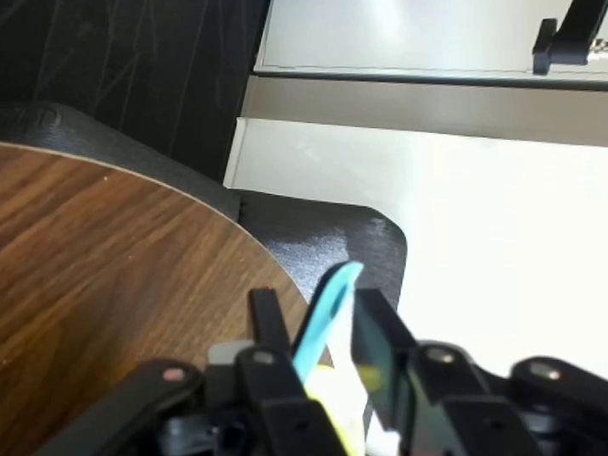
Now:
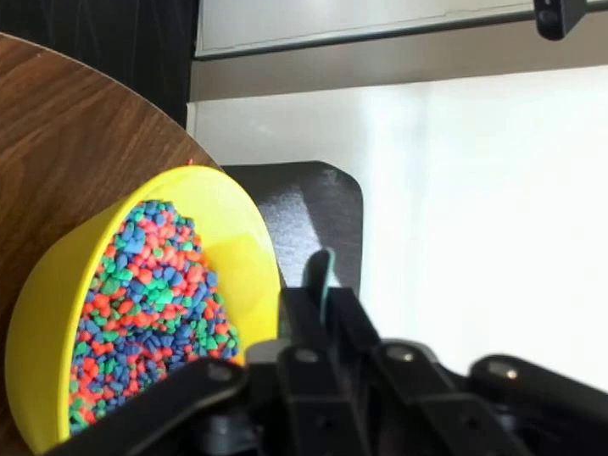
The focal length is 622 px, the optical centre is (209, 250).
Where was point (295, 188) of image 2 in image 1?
[339, 232]
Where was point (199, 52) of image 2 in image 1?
[259, 67]
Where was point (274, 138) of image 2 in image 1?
[321, 169]
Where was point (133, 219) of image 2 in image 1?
hidden
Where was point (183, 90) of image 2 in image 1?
[236, 104]
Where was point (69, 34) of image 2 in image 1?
[130, 32]
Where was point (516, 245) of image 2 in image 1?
[562, 327]
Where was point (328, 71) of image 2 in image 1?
[390, 109]
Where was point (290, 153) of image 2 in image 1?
[336, 188]
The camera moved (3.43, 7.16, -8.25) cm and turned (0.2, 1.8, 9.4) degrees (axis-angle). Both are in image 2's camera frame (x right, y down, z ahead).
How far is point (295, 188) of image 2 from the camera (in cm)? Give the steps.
In image 1: (339, 232)
Lens distortion: small
Corrected for the turn = (339, 232) rotated by (-0.2, -1.8, -9.4) degrees = (314, 215)
Parallax in y = 215 - 188 = 27 px
Pixels from centre = 215 - 250 = -35 px
Depth = (focal length × move down - pixels from centre × move ahead) / parallax = (622 × 7.16 - (-35) × (-8.25)) / 27 = (4453.52 - 288.75) / 27 = 4164.77 / 27 = 154.3 cm
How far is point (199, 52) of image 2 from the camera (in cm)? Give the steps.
In image 1: (259, 67)
Lens distortion: small
Corrected for the turn = (259, 67) rotated by (-0.2, -1.8, -9.4) degrees = (209, 65)
Parallax in y = 65 - 52 = 13 px
Pixels from centre = 65 - 250 = -185 px
Depth = (focal length × move down - pixels from centre × move ahead) / parallax = (622 × 7.16 - (-185) × (-8.25)) / 13 = (4453.52 - 1526.25) / 13 = 2927.27 / 13 = 225.2 cm
